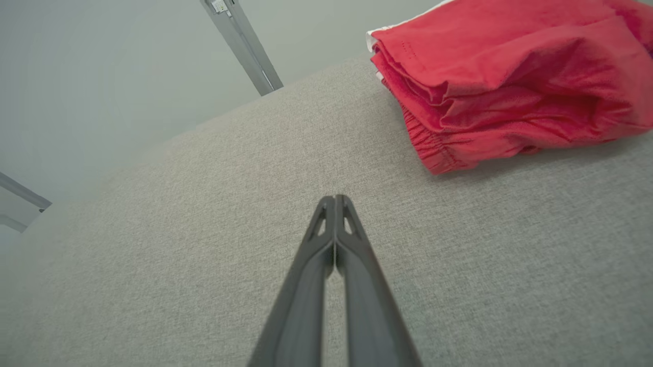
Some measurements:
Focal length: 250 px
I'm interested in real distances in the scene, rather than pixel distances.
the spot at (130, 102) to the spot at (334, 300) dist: 77.6 centimeters.
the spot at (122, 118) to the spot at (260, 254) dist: 74.4 centimeters.
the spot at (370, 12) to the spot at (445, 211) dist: 56.9 centimeters.
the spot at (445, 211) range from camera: 15.8 centimeters.
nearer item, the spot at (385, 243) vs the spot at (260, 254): The spot at (385, 243).
